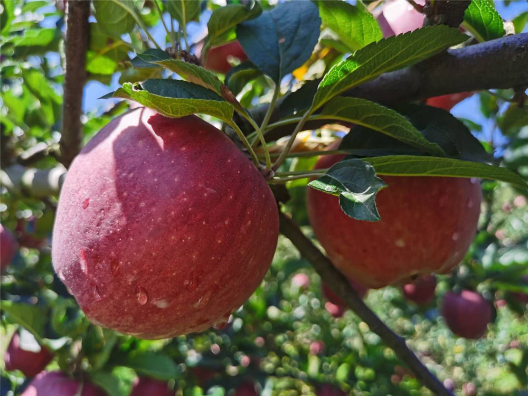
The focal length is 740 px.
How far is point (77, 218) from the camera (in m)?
0.285
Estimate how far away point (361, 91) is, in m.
0.350
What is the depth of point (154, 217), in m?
0.272
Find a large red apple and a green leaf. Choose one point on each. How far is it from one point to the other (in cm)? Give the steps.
Large red apple: pixel (162, 226), depth ≈ 27.2 cm
Green leaf: pixel (385, 58), depth ≈ 29.7 cm
Difference in the image plane ≈ 10.8 cm
Depth difference = 29.7 - 27.2 = 2.5 cm
Straight-line distance = √(difference in the image plane² + depth difference²) = √(10.8² + 2.5²) = 11.1 cm
